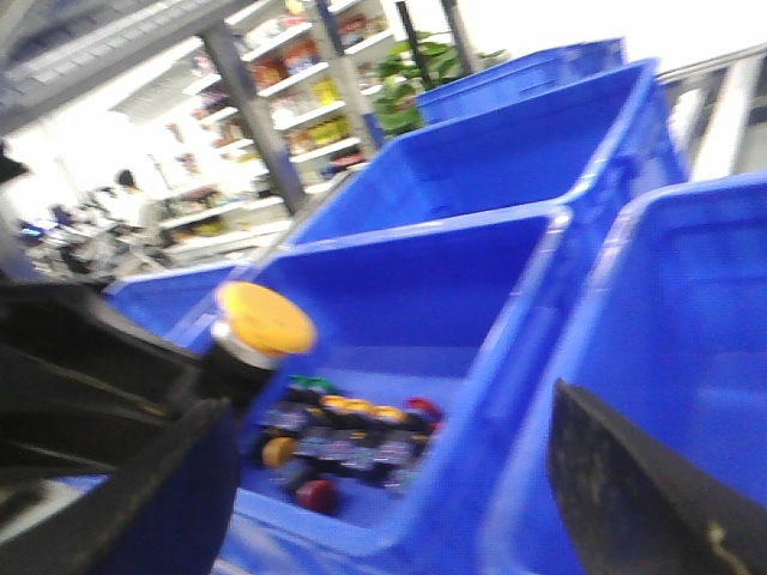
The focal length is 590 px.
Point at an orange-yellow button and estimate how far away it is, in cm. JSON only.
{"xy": [267, 322], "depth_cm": 21.2}
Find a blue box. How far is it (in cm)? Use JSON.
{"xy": [584, 146], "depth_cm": 79.3}
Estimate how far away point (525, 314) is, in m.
0.408
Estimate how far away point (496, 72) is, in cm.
156.0
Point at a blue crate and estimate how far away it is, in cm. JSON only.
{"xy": [664, 338], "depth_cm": 43.8}
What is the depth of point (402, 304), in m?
0.687
